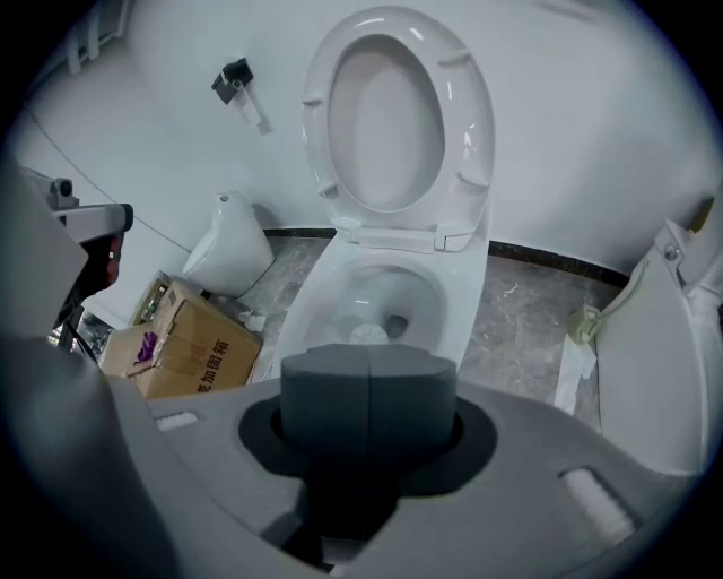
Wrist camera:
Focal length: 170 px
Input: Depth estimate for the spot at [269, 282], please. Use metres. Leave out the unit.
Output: 1.114
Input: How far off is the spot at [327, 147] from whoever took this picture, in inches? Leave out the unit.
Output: 11.0
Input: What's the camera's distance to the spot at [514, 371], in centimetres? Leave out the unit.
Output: 44.1
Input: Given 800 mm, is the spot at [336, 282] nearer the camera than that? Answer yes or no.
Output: yes
